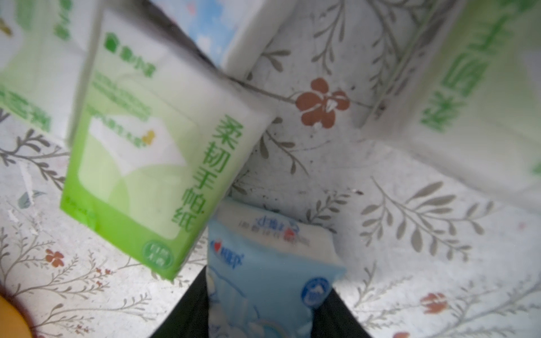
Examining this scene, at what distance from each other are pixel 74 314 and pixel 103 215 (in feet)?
0.41

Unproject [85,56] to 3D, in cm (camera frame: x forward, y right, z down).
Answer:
(5.9, -5.6, -3.2)

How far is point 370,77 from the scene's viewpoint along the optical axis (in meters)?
0.07

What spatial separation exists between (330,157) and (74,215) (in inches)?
4.23

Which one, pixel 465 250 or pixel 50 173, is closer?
pixel 465 250

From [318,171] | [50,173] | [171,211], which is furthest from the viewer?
[50,173]

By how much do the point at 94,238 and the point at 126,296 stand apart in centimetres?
4.1

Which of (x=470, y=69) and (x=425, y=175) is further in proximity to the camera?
(x=425, y=175)

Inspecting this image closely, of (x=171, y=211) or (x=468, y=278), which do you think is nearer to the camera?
(x=171, y=211)

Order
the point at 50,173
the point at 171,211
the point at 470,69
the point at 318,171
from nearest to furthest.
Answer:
the point at 470,69
the point at 171,211
the point at 318,171
the point at 50,173

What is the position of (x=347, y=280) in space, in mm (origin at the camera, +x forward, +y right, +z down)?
(97, 44, 55)

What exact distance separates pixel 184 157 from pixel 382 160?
0.262 ft

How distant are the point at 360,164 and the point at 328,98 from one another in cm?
3.1

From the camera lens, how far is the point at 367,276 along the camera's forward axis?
9.5 centimetres

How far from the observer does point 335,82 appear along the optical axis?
3.04 inches

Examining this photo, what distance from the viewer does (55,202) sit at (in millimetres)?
112

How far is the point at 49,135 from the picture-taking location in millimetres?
68

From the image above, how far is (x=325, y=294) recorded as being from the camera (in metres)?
0.07

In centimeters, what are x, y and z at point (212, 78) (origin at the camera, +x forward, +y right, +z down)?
(5.7, -1.5, -2.4)

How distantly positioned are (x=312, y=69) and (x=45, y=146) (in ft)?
0.48

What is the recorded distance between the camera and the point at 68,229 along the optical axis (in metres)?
0.12

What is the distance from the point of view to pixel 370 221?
0.289 feet

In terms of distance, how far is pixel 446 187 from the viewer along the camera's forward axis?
0.08m
